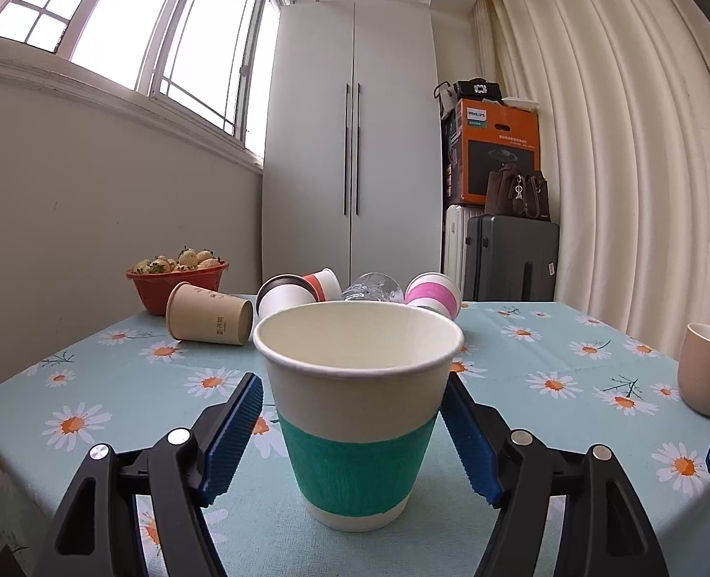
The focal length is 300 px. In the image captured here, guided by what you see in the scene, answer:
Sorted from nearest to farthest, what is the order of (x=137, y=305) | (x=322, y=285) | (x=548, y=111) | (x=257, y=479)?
(x=257, y=479), (x=322, y=285), (x=137, y=305), (x=548, y=111)

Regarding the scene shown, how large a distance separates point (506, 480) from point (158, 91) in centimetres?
108.2

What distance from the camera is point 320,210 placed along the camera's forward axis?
1603 millimetres

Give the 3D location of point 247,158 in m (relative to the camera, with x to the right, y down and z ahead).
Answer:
(-0.555, -0.683, 1.400)

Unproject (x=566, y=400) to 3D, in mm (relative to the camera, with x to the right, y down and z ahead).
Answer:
(177, 91, 194)

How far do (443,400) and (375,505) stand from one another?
49mm

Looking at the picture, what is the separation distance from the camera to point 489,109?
1.176m

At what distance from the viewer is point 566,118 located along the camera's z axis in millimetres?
902

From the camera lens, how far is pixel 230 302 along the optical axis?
1.001 ft

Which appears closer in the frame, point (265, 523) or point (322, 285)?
point (265, 523)

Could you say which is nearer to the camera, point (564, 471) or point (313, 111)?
point (564, 471)

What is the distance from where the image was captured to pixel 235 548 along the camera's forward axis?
8.4 cm

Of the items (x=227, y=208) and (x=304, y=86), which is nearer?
(x=227, y=208)

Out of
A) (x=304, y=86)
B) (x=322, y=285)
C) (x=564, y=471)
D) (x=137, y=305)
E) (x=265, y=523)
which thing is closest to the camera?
(x=564, y=471)

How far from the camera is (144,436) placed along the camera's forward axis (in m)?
0.145

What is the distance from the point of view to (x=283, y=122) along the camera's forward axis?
4.956 feet

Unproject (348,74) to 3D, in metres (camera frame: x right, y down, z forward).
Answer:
(-0.034, -1.252, 1.439)

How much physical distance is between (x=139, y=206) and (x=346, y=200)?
109.5cm

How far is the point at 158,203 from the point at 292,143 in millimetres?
973

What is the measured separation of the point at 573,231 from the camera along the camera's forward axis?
981mm

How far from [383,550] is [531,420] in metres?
0.145

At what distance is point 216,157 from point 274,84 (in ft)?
2.505

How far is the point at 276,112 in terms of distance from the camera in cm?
149.8
